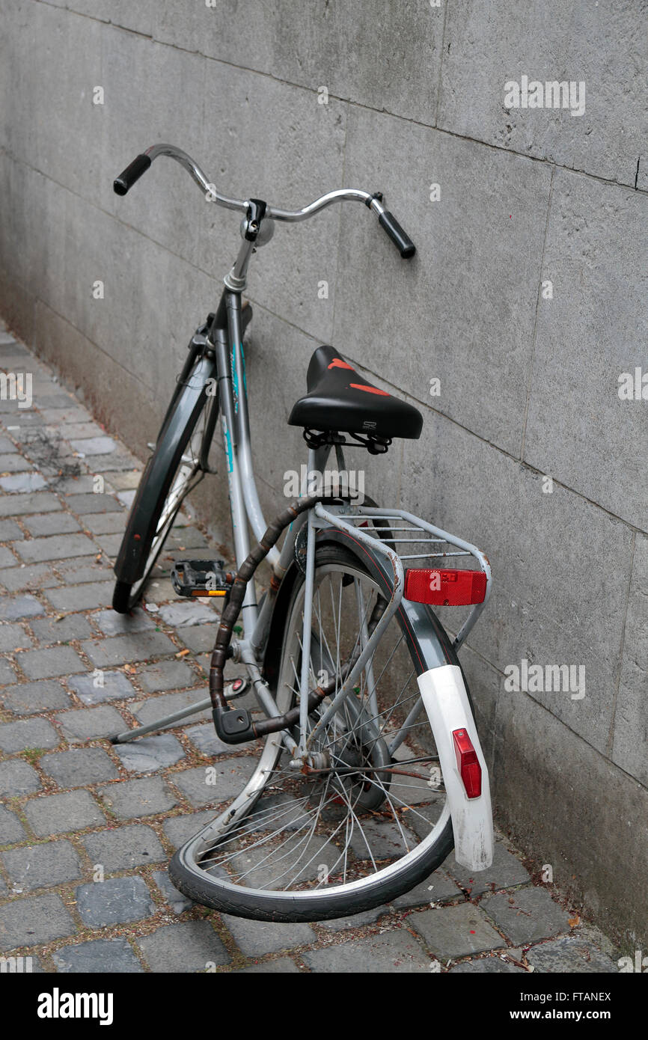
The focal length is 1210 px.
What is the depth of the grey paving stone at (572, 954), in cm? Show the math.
Edges: (526, 958), (611, 958)
Real size ≈ 21.9 cm
Apparent size = 611 - 526 = 85 px
Depth = focal length * real size / apparent size = 1210 * 21.9 / 85 = 311.8 cm
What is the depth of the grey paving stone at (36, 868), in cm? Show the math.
Edges: (7, 871), (77, 857)
Real size ≈ 20.0 cm
Apparent size = sqrt((77 - 7)^2 + (871 - 857)^2) = 71 px
Depth = focal length * real size / apparent size = 1210 * 20.0 / 71 = 340.8 cm
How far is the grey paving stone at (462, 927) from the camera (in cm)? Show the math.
Edges: (409, 917), (504, 944)
Real size ≈ 26.3 cm
Apparent size = sqrt((504 - 409)^2 + (944 - 917)^2) = 99 px
Depth = focal length * real size / apparent size = 1210 * 26.3 / 99 = 321.4 cm
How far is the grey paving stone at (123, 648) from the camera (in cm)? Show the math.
Edges: (87, 656), (171, 641)
Real size ≈ 32.0 cm
Apparent size = sqrt((171 - 87)^2 + (656 - 641)^2) = 85 px
Depth = focal length * real size / apparent size = 1210 * 32.0 / 85 = 455.5 cm
